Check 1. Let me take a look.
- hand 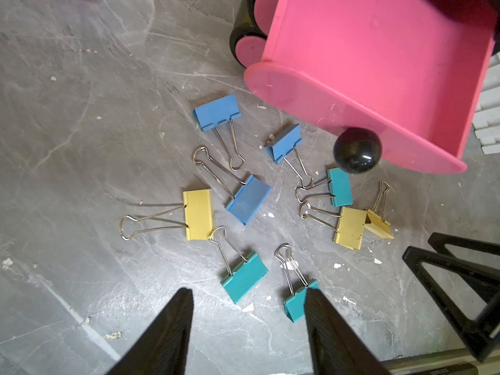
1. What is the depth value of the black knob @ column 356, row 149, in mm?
136 mm
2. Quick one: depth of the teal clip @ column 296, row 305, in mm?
263 mm
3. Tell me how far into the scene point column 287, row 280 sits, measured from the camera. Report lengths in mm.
271 mm
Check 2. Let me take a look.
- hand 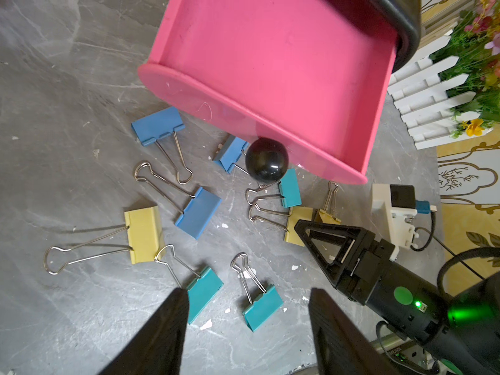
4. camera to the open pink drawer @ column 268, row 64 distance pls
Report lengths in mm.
159 mm
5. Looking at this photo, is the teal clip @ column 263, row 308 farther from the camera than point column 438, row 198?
no
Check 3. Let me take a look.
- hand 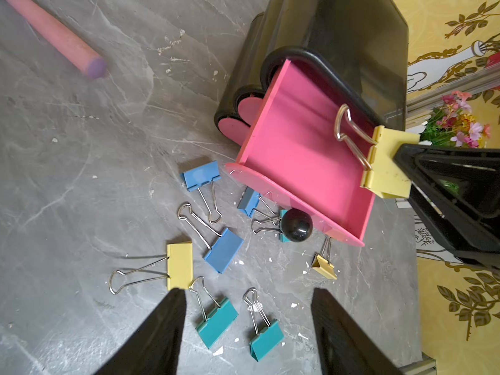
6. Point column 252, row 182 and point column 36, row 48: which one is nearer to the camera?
point column 252, row 182
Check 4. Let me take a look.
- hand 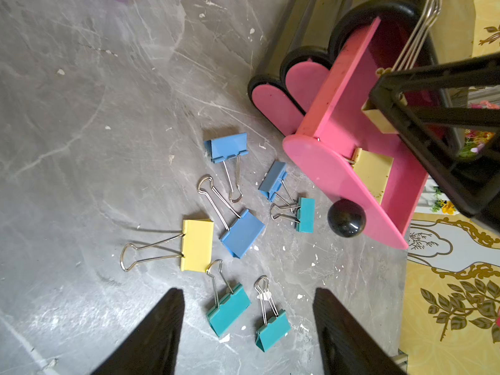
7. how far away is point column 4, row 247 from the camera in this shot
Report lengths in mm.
149 mm
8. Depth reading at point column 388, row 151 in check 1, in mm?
157 mm
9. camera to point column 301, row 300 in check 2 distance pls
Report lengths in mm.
313 mm
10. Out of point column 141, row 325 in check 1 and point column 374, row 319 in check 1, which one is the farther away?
point column 374, row 319 in check 1
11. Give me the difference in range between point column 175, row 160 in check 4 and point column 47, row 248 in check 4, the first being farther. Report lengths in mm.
61 mm
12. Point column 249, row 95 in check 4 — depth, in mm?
270 mm
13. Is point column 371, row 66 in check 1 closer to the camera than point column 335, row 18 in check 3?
yes
